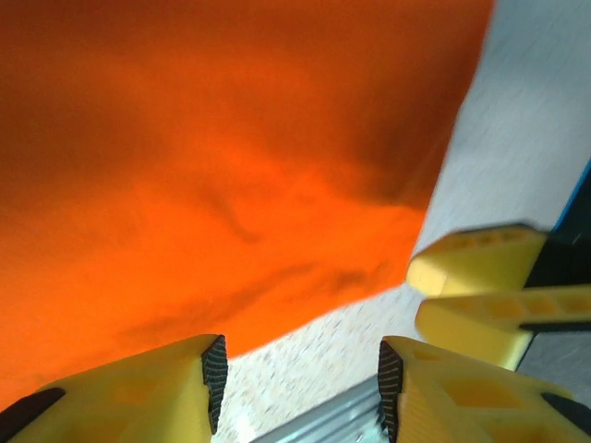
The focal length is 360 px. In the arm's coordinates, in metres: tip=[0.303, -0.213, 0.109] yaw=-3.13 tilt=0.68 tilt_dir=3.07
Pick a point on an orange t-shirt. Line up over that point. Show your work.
Orange t-shirt: pixel (220, 165)
Spot straight below the gripper: (176, 225)
Offset right in the image ≈ 0.022 m
Offset up in the image ≈ 0.021 m
Image right, in the arm's axes = (cos(yaw), sin(yaw)) = (cos(-3.13), sin(-3.13)) = (-1.000, -0.012)
Image up, in the arm's axes = (-sin(yaw), cos(yaw)) = (0.012, -1.000)
Move = offset right · image right + offset up · image up = 0.022 · (-1.000, -0.012) + 0.021 · (0.012, -1.000) = (-0.022, -0.021) m
New position = tip + move = (0.303, -0.213) + (-0.022, -0.021) = (0.281, -0.234) m
Distance to move = √((-0.022)² + (-0.021)²) = 0.030 m
Lined up already (within 0.02 m)? 0.030 ≥ 0.02, so no
